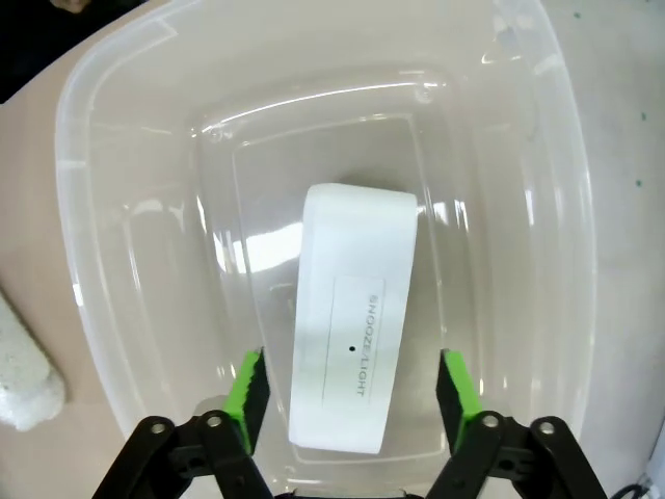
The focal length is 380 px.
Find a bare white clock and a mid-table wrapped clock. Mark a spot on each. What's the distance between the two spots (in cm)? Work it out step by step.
Bare white clock: pixel (354, 333), depth ~ 15.8 cm
Mid-table wrapped clock: pixel (353, 312), depth ~ 15.6 cm
Difference in the image plane ~ 0.9 cm
Depth difference = 15.8 - 15.6 = 0.2 cm
Distance = sqrt(difference in the image plane**2 + depth difference**2) = sqrt(0.9**2 + 0.2**2) = 0.9 cm
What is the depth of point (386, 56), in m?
0.186
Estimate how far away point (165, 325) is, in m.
0.190
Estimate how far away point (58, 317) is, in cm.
27.3
